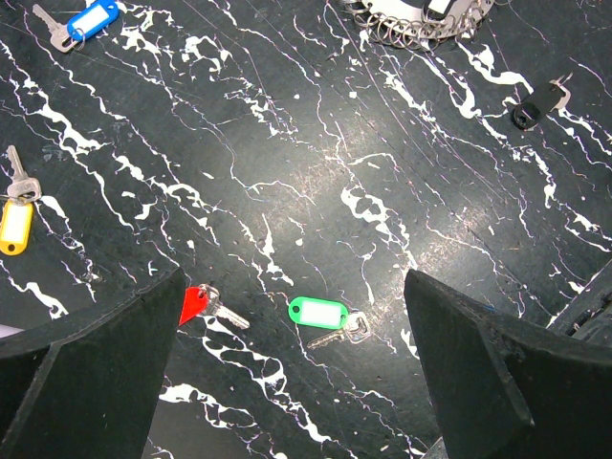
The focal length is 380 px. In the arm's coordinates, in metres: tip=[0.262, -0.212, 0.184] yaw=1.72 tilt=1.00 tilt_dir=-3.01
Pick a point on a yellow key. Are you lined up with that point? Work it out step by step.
Yellow key: pixel (15, 215)
Going straight down, the gripper lands at: (291, 280)
Error right in the image ≈ -0.231 m
Error up in the image ≈ 0.051 m
Image right, in the arm's axes = (cos(yaw), sin(yaw)) = (cos(1.72), sin(1.72)) = (-0.149, 0.989)
Image up, in the arm's axes = (-sin(yaw), cos(yaw)) = (-0.989, -0.149)
Move = error right × image right + error up × image up = -0.231 × (-0.149, 0.989) + 0.051 × (-0.989, -0.149) = (-0.016, -0.236) m
Target = tip + move = (0.262, -0.212) + (-0.016, -0.236) = (0.246, -0.448) m
Distance to move = √((-0.016)² + (-0.236)²) = 0.237 m
Lined up (within 0.02 m)? 0.237 ≥ 0.02, so no
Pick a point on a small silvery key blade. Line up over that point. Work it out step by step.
Small silvery key blade: pixel (24, 190)
Going straight down, the gripper lands at: (291, 280)
Error right in the image ≈ -0.226 m
Error up in the image ≈ 0.072 m
Image right, in the arm's axes = (cos(yaw), sin(yaw)) = (cos(1.72), sin(1.72)) = (-0.149, 0.989)
Image up, in the arm's axes = (-sin(yaw), cos(yaw)) = (-0.989, -0.149)
Move = error right × image right + error up × image up = -0.226 × (-0.149, 0.989) + 0.072 × (-0.989, -0.149) = (-0.038, -0.234) m
Target = tip + move = (0.262, -0.212) + (-0.038, -0.234) = (0.224, -0.446) m
Distance to move = √((-0.038)² + (-0.234)²) = 0.237 m
Lined up already (within 0.02 m)? 0.237 ≥ 0.02, so no
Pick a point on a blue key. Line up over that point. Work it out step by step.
Blue key: pixel (94, 18)
Going straight down, the gripper lands at: (291, 280)
Error right in the image ≈ -0.175 m
Error up in the image ≈ 0.224 m
Image right, in the arm's axes = (cos(yaw), sin(yaw)) = (cos(1.72), sin(1.72)) = (-0.149, 0.989)
Image up, in the arm's axes = (-sin(yaw), cos(yaw)) = (-0.989, -0.149)
Move = error right × image right + error up × image up = -0.175 × (-0.149, 0.989) + 0.224 × (-0.989, -0.149) = (-0.195, -0.206) m
Target = tip + move = (0.262, -0.212) + (-0.195, -0.206) = (0.067, -0.418) m
Distance to move = √((-0.195)² + (-0.206)²) = 0.284 m
Lined up already (within 0.02 m)? 0.284 ≥ 0.02, so no
